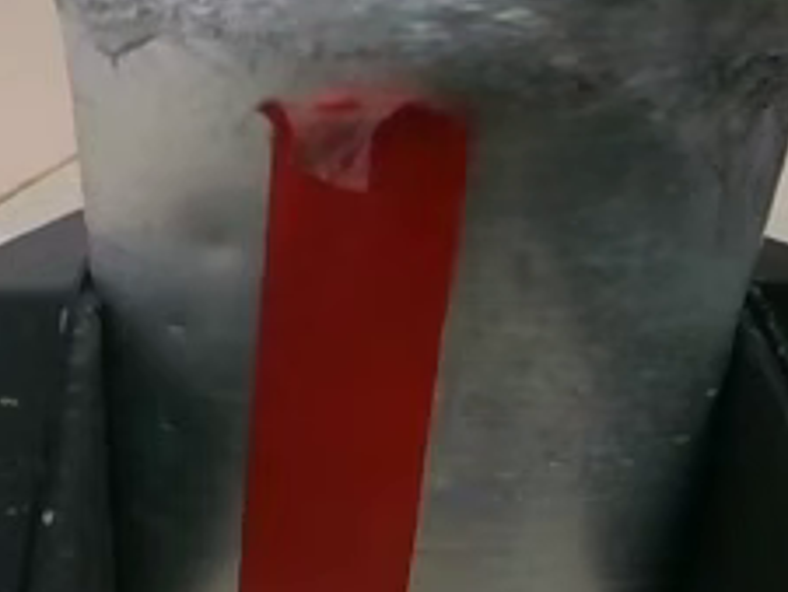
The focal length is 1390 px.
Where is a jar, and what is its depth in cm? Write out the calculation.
Location: (397, 478)
Edge pixels: (104, 294), (750, 257)
Apparent span = √((750 - 104)² + (294 - 257)²) = 647 px
Actual span ≈ 3.4 cm
Depth = focal length × actual span / apparent span = 1390 × 3.4 / 647 = 7.3 cm
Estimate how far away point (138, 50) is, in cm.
6.8
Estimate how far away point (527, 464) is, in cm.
7.0
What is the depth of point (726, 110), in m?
0.065
